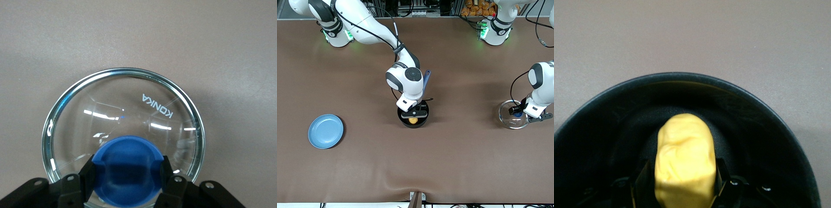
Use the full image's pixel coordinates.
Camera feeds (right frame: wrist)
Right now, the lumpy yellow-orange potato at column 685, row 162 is 40 mm from the gripper tips.
